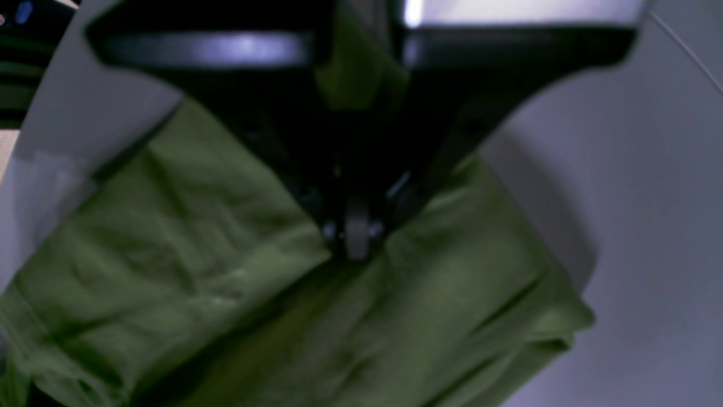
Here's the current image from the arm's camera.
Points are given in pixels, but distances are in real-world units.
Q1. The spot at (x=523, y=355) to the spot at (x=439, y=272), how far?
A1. Roughly 4.3 centimetres

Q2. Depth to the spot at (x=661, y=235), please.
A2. Roughly 9.8 centimetres

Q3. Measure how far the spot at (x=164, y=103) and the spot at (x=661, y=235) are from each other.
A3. Roughly 18.5 centimetres

